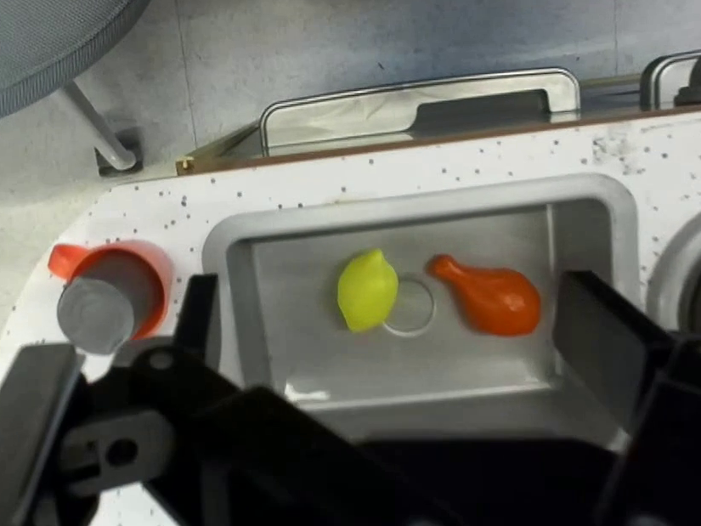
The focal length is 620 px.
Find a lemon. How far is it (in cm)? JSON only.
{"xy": [366, 289], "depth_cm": 39.7}
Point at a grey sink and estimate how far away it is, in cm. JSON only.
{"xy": [405, 373], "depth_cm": 44.2}
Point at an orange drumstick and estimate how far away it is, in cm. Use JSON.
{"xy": [500, 300], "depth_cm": 39.8}
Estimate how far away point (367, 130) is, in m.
0.461
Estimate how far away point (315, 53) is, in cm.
88.2
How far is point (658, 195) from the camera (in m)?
0.344
